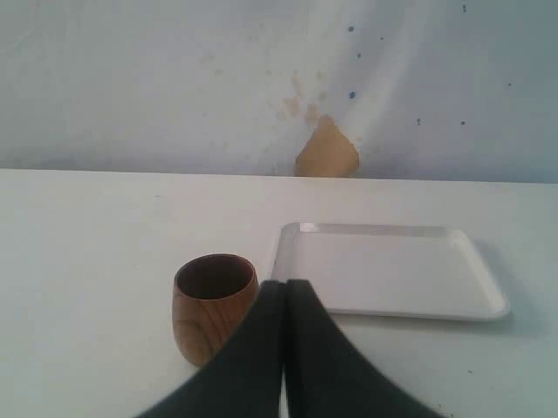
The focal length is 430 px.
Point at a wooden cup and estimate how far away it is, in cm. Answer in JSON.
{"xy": [214, 305], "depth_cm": 31.7}
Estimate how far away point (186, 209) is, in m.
0.63
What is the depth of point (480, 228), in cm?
57.7
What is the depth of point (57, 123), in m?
0.78
